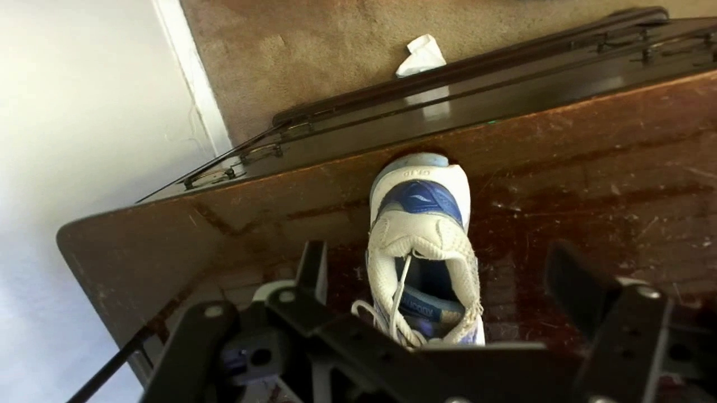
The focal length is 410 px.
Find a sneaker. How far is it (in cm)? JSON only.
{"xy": [422, 248], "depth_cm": 27.5}
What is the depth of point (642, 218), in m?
0.35
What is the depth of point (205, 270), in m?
0.47
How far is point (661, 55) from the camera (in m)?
0.50
